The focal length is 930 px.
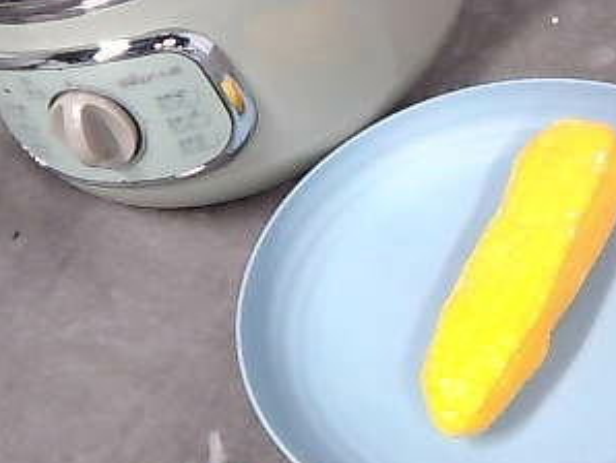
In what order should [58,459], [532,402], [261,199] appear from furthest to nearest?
[261,199] > [58,459] > [532,402]

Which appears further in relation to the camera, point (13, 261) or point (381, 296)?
point (13, 261)

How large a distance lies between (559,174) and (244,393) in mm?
148

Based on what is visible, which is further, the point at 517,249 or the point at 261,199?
the point at 261,199

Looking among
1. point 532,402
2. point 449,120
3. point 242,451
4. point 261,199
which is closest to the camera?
point 532,402

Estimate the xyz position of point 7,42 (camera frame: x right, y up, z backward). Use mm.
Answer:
(-120, 76, -371)

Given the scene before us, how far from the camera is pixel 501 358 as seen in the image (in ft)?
1.054

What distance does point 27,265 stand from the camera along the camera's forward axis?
471 millimetres

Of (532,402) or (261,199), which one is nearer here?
(532,402)

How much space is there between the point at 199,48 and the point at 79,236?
0.153 m

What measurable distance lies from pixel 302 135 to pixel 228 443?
13.6cm

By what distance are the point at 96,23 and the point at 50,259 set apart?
0.514 feet

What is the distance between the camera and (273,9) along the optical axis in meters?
0.363

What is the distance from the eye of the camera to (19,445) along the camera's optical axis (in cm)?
40.1

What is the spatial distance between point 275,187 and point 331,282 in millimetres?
71

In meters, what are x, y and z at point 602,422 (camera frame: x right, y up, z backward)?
(0.101, -0.066, -0.329)

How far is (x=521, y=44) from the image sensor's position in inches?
18.14

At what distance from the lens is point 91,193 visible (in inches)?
17.81

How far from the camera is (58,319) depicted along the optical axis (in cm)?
44.1

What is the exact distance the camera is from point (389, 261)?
397 millimetres

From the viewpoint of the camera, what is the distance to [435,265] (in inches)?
15.34

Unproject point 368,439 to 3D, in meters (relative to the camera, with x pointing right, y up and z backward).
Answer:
(0.023, -0.078, -0.347)

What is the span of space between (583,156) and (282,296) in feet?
0.421
